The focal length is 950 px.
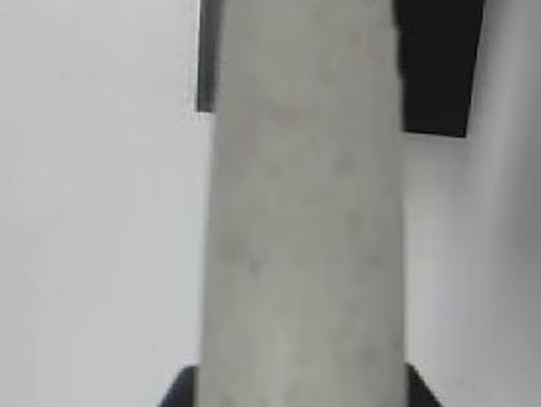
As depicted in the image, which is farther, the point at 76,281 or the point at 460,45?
the point at 76,281

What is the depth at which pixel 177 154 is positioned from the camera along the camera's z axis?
288 millimetres

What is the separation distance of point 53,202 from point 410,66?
0.382ft

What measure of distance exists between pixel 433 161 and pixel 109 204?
0.326 feet

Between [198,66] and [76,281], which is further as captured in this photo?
[76,281]

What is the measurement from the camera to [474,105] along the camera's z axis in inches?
10.75

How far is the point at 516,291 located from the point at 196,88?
0.374 feet

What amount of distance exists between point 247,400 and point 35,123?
228 mm

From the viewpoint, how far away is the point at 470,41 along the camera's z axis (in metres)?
0.264

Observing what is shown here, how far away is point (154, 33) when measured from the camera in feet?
0.918

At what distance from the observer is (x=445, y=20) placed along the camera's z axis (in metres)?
0.263

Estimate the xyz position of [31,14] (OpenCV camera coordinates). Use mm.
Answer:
(-69, -55, 283)

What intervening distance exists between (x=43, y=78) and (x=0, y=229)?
5.0 cm

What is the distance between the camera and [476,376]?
0.295 metres

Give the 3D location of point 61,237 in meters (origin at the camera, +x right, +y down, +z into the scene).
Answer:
(-0.065, 0.011, 0.300)

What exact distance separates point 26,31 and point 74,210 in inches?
2.15

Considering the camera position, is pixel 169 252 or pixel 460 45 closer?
pixel 460 45

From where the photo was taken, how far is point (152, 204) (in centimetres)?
29.3

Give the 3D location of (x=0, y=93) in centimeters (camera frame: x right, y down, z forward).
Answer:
(-8.0, -3.3, 29.0)

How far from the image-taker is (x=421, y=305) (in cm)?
29.1

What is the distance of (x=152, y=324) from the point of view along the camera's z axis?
0.996ft
